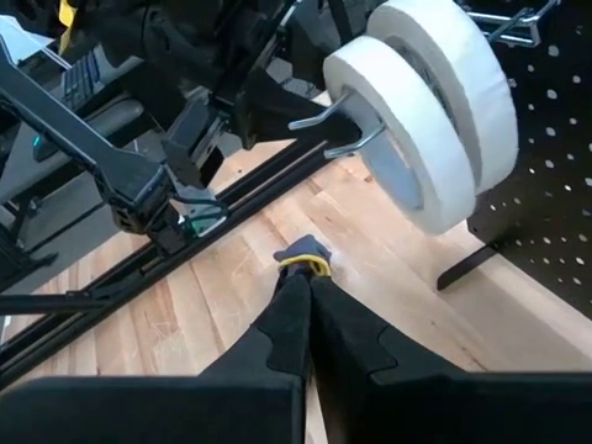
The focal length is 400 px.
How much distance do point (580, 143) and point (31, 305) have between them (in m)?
0.615

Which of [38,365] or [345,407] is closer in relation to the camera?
[345,407]

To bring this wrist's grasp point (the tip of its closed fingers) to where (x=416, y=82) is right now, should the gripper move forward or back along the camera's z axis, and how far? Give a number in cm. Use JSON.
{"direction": "forward", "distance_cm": 7.7}

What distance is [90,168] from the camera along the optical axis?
477 mm

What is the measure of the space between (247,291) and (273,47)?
316 mm

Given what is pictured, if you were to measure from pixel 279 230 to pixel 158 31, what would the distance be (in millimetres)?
341

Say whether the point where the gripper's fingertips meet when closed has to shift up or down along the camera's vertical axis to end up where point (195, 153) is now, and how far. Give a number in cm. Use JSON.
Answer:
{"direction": "up", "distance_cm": 5.9}

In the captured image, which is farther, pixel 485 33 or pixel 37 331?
pixel 37 331

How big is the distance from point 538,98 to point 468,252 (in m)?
0.217

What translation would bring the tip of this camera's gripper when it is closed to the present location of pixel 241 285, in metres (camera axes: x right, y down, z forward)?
(-0.076, 0.064, 0.405)

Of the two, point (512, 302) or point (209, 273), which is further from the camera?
point (209, 273)

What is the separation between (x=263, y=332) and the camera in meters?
0.071

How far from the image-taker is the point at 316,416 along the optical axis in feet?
1.202

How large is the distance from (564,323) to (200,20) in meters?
0.362

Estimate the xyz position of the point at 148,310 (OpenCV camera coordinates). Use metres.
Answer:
(-0.210, 0.125, 0.555)

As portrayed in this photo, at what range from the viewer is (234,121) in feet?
0.812

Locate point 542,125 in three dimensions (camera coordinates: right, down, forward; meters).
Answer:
(0.143, -0.057, 0.240)

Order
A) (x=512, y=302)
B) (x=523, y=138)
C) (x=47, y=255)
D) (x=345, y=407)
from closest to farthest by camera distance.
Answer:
(x=345, y=407)
(x=523, y=138)
(x=512, y=302)
(x=47, y=255)

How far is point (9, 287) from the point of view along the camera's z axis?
2.335 metres

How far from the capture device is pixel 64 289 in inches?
26.51

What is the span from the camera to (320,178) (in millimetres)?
599

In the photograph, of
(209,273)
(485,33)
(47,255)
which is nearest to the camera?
(485,33)

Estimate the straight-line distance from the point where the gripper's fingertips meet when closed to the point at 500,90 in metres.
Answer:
0.139

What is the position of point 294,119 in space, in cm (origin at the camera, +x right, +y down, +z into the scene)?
(-0.2, -6.4, 25.0)

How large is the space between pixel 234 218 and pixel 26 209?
301.9cm

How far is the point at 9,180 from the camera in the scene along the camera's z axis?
0.815 m

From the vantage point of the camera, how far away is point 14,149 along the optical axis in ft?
3.109
